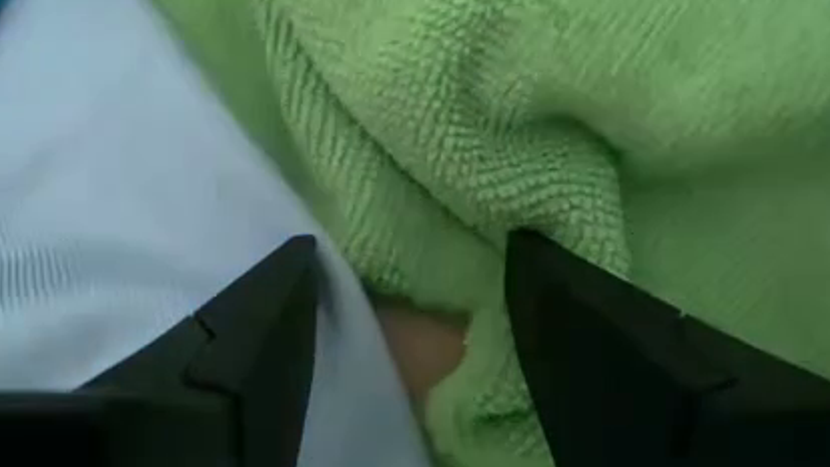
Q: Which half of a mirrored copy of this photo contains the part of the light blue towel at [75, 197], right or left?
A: Right.
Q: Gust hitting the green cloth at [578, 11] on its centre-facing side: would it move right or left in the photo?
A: Right.
